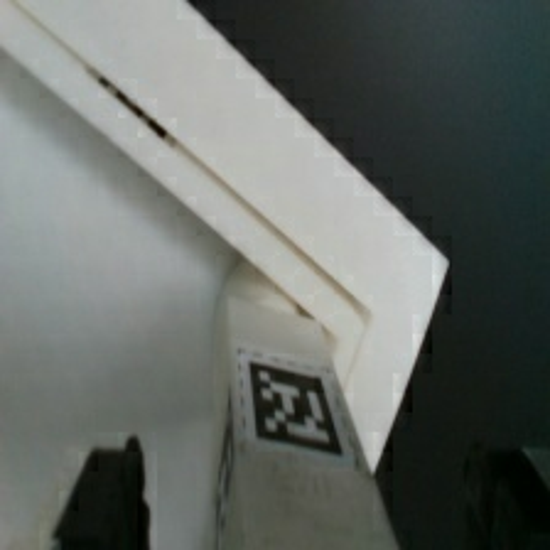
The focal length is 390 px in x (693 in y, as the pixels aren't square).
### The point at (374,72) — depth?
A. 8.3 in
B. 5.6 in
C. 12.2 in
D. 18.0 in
B. 5.6 in

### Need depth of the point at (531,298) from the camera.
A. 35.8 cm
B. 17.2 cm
B. 17.2 cm

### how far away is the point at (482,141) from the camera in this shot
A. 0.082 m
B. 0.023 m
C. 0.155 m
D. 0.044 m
C. 0.155 m

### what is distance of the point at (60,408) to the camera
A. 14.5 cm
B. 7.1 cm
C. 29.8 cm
A. 14.5 cm

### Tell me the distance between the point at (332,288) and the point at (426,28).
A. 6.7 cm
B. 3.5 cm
A. 6.7 cm

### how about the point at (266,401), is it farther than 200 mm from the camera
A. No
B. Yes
A. No

